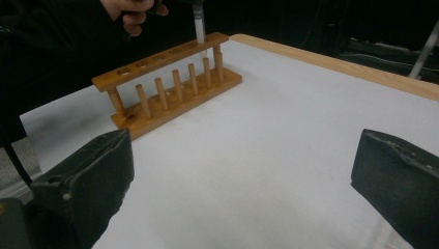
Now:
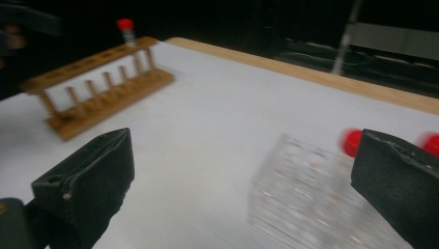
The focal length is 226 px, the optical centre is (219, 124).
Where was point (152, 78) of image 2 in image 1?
[220, 78]
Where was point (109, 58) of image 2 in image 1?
[178, 55]
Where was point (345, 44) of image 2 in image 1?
[430, 45]
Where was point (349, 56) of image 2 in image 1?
[430, 60]
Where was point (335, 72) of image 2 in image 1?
[412, 78]
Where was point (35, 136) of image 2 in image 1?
[102, 132]
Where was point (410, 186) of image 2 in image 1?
on the gripper
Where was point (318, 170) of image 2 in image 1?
out of view
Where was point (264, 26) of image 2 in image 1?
[328, 23]
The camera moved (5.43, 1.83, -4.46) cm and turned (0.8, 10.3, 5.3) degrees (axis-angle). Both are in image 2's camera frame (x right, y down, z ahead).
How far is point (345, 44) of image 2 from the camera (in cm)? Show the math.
Same point in image 1: (430, 45)
Lens distortion: small
Without the rotation = (430, 45) rotated by (-0.8, -10.3, -5.3) degrees = (357, 44)
Parallax in x = 357 - 345 = 12 px
Pixels from centre = 357 - 219 = 138 px
Depth = (focal length · move right - pixels from centre · move ahead) / parallax = (226 · 5.43 - 138 · (-4.46)) / 12 = (1227.18 - (-615.48)) / 12 = 1842.66 / 12 = 153.6 cm
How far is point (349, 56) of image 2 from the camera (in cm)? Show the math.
Same point in image 1: (430, 60)
Lens distortion: small
Without the rotation = (430, 60) rotated by (-0.8, -10.3, -5.3) degrees = (358, 56)
Parallax in x = 358 - 349 = 9 px, too small to triangulate
Estimated depth ≈ 188.8 cm
